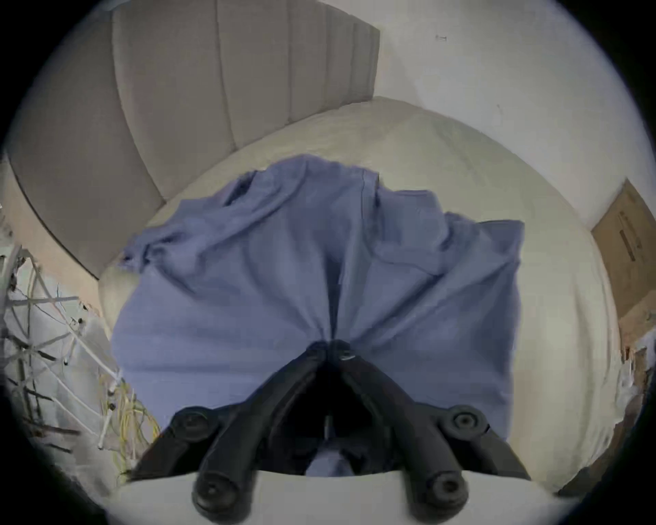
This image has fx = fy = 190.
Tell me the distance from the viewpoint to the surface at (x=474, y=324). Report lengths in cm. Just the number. 14
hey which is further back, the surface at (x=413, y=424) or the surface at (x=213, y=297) surface at (x=213, y=297)
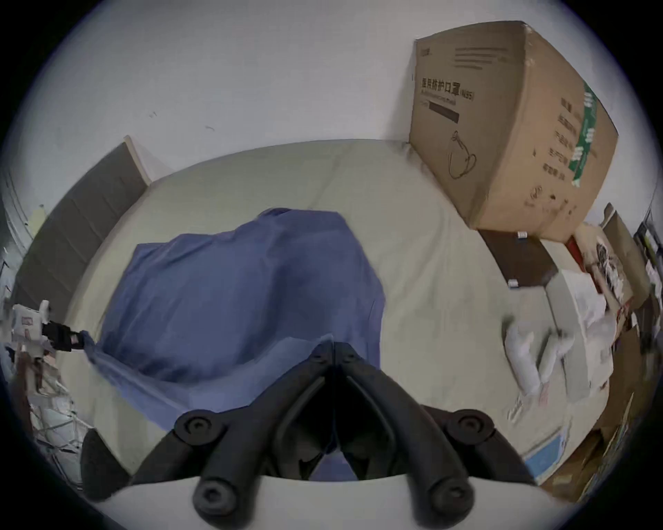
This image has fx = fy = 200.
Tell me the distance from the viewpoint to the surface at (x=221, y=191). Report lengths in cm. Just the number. 54
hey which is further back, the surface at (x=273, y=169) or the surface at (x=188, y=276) surface at (x=273, y=169)
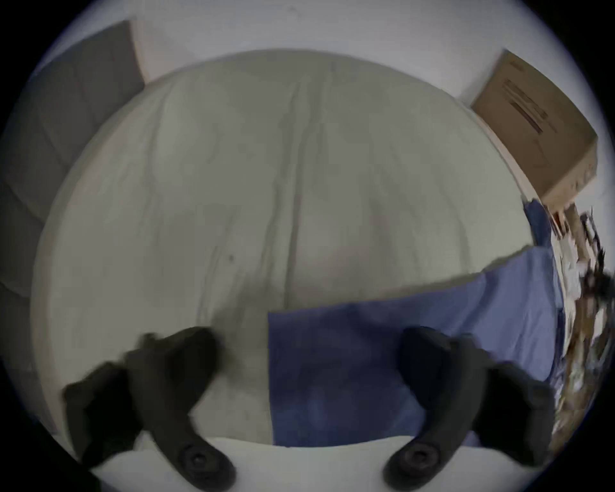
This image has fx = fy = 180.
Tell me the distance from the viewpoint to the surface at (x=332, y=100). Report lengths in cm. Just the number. 17
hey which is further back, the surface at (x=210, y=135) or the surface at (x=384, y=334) surface at (x=210, y=135)
